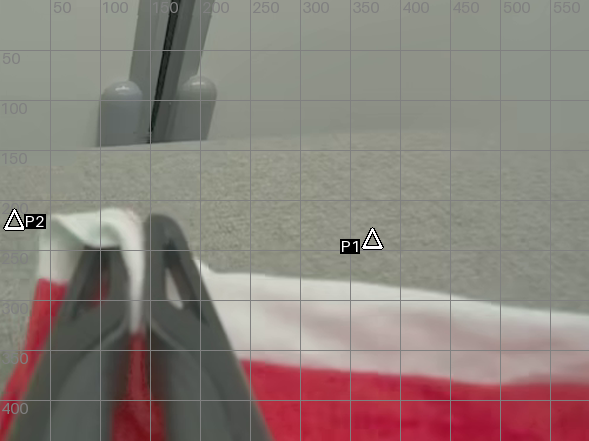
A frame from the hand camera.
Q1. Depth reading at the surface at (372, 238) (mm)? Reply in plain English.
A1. Somewhere near 207 millimeters.

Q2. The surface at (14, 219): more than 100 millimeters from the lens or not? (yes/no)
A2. yes

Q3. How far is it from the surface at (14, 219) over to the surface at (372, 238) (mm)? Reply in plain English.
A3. About 119 millimeters.

